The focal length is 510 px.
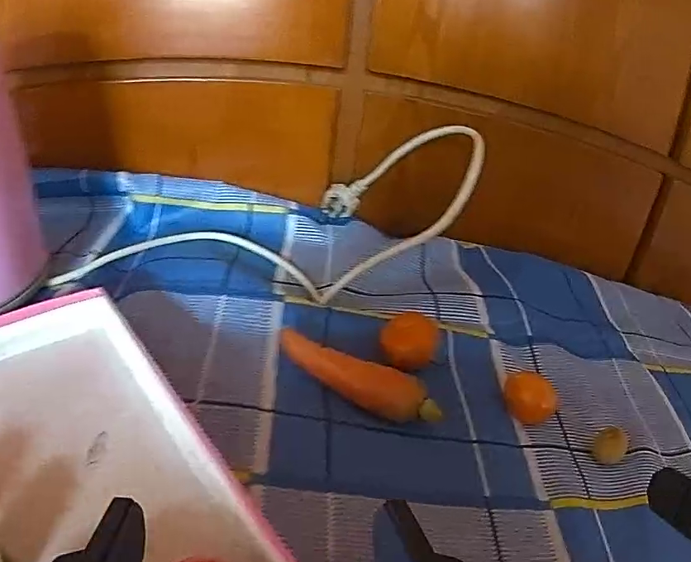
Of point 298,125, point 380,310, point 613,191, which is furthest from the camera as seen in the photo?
point 613,191

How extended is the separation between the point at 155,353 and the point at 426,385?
0.182 m

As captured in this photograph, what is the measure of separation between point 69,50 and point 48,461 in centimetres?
38.8

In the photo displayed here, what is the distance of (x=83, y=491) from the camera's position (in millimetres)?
207

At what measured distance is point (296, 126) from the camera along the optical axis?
47.1 cm

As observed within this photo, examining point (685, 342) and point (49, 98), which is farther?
point (685, 342)

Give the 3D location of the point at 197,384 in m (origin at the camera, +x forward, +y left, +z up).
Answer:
(0.290, 0.088, -0.061)

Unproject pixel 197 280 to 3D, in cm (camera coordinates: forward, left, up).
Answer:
(37.7, 11.3, 0.2)

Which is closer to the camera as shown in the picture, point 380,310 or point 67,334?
point 67,334

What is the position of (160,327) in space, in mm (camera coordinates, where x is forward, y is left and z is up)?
(329, 125, -30)

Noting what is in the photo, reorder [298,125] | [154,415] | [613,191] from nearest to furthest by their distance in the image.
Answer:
[154,415] < [298,125] < [613,191]

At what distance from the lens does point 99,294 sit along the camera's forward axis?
0.302 m

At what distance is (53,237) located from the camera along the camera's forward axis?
0.414m

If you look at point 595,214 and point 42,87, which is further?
point 595,214

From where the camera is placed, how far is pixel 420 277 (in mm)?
450

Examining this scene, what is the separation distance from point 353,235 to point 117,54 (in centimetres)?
28.5

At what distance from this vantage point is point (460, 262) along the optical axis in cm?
48.2

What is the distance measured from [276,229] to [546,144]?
0.969 feet

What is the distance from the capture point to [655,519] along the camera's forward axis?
0.874 ft

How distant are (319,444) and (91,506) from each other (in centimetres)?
12.8

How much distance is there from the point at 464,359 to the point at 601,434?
4.59 inches

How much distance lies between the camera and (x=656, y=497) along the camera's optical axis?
0.532 feet

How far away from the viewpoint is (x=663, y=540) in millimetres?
252
